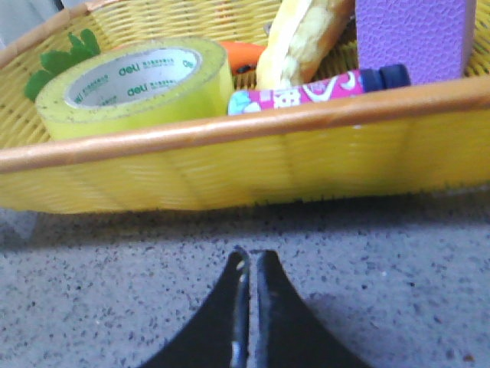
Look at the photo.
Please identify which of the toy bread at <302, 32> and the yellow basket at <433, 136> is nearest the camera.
The yellow basket.

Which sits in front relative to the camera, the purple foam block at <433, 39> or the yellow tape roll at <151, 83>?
That would be the purple foam block.

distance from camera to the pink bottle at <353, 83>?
163 mm or so.

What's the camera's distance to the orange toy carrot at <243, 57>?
Approximately 287 mm.

